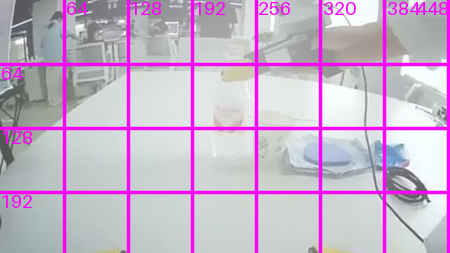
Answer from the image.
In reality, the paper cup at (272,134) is 6.2 cm wide.
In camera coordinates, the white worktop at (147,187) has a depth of 32.0 cm.
